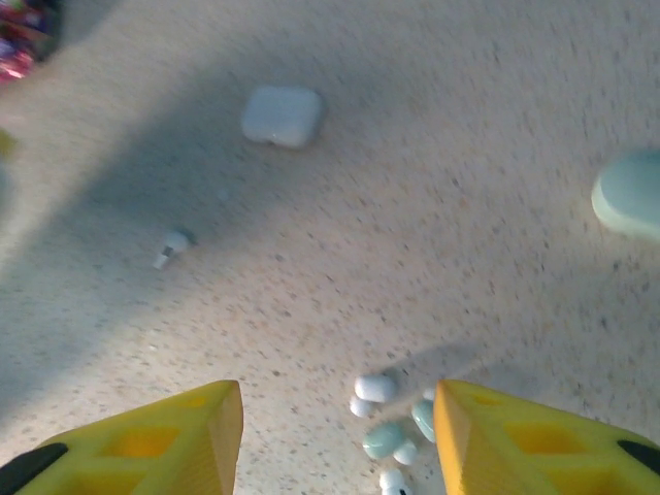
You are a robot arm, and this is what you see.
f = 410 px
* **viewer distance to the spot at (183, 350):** 27.1 centimetres
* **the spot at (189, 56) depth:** 36.5 centimetres
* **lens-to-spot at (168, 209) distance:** 31.4 centimetres
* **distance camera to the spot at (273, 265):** 27.1 centimetres
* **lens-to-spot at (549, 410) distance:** 7.3 centimetres
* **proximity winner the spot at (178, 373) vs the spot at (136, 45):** The spot at (178, 373)
